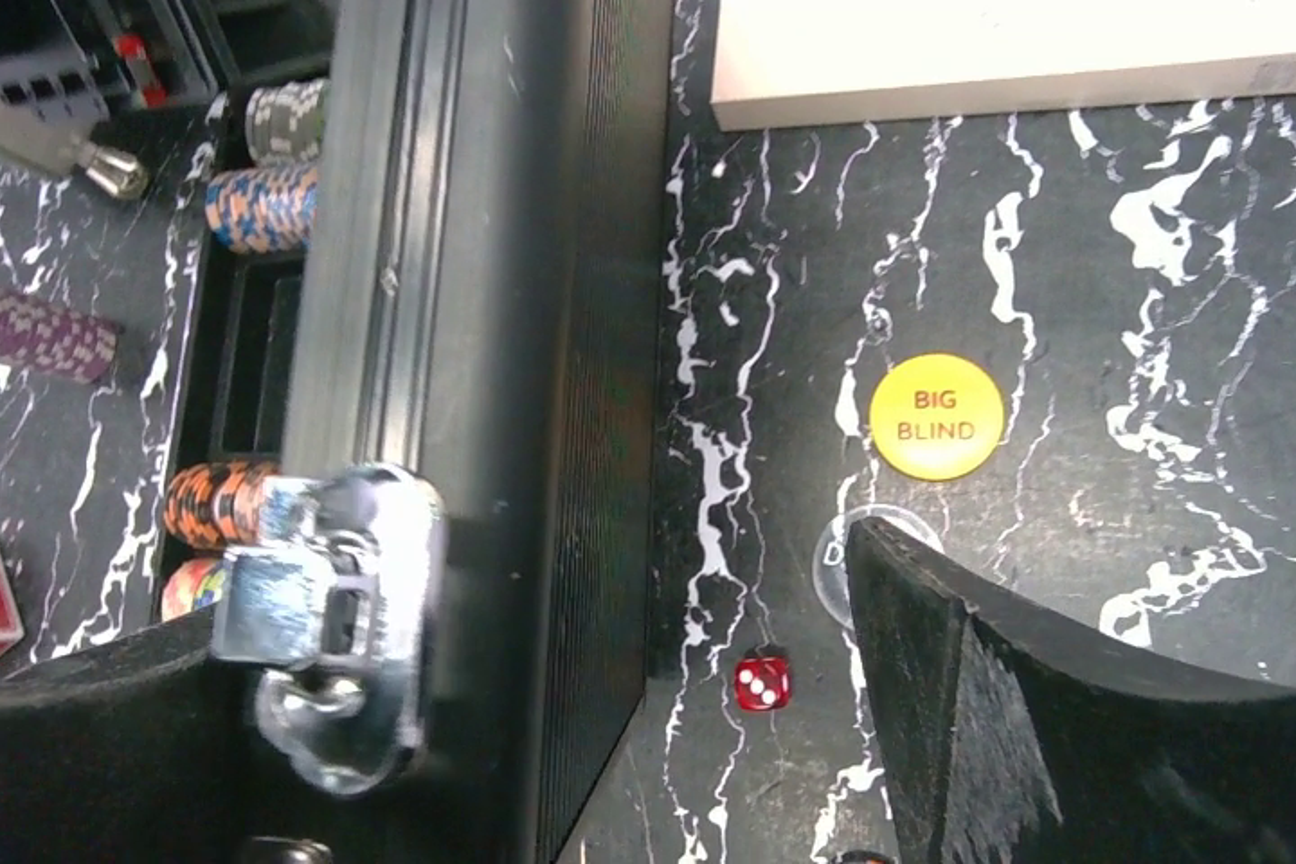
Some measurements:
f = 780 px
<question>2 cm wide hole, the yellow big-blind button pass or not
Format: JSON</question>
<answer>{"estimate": false}</answer>
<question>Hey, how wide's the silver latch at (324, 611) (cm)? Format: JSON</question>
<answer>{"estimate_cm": 2.0}</answer>
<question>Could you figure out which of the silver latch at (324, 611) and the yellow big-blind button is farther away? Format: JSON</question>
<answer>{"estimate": "yellow big-blind button"}</answer>
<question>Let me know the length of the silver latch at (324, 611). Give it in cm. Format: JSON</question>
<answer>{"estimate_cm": 3.1}</answer>
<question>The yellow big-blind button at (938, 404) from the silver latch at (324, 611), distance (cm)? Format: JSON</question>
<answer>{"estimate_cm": 26.0}</answer>
